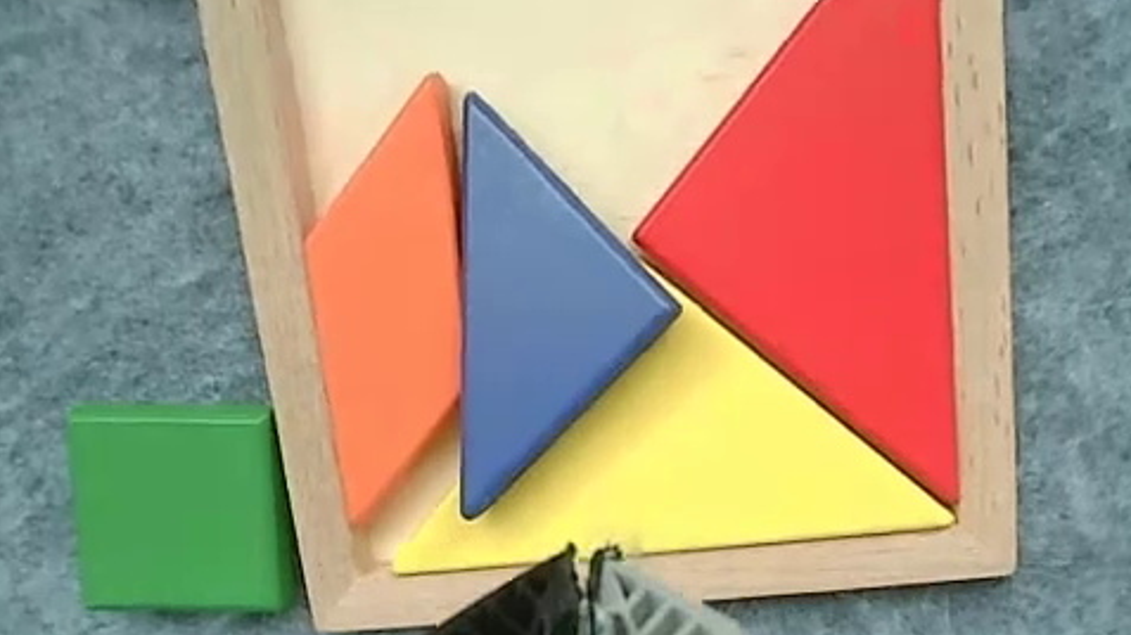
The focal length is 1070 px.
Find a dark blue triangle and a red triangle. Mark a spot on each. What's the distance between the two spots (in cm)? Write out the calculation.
Dark blue triangle: pixel (565, 309), depth ≈ 16.7 cm
Red triangle: pixel (802, 226), depth ≈ 16.6 cm
Offset across the image ≈ 3.9 cm
Depth offset = 16.7 − 16.6 = 0.1 cm
Straight-line distance = √(offset across the image² + depth offset²) = √(3.9² + 0.1²) = 3.9 cm
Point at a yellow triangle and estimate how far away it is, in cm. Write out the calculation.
Pixel: (703, 451)
Edge pixels: (655, 344), (674, 551)
Apparent size = √((674 − 655)² + (551 − 344)²) = 208 px
Physical size ≈ 3.6 cm
Depth = focal length × physical size / apparent size = 1070 × 3.6 / 208 = 18.5 cm
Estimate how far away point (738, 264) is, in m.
0.168
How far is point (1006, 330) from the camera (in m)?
0.170
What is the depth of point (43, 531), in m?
0.194
